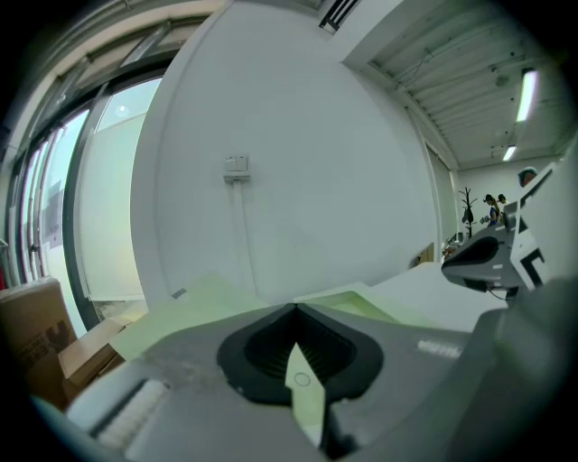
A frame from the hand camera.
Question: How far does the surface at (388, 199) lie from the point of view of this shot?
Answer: Approximately 70.3 centimeters

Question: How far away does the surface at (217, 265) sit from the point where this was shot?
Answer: Approximately 39.7 centimeters

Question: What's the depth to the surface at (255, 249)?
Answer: Approximately 44.3 centimeters

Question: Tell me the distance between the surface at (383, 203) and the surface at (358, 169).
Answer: Approximately 24.7 centimeters

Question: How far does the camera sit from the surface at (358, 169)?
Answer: Approximately 61.2 centimeters

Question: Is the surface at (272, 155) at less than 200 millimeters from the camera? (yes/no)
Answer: No

